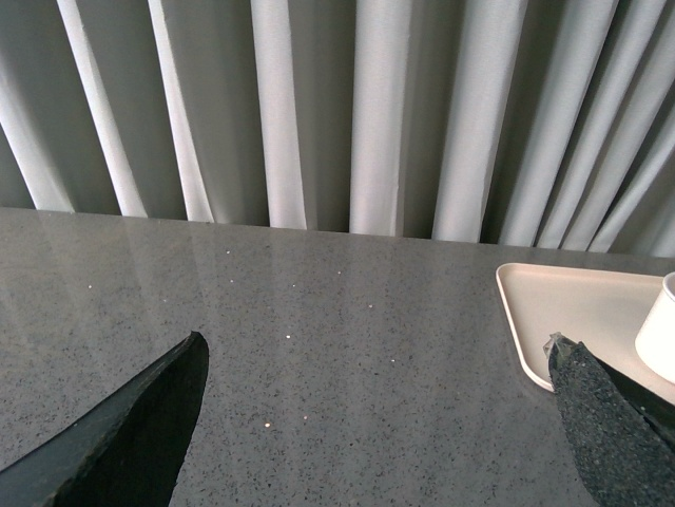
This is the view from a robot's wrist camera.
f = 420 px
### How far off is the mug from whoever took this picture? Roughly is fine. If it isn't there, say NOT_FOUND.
39 centimeters

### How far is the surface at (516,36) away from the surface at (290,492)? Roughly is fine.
52 centimeters

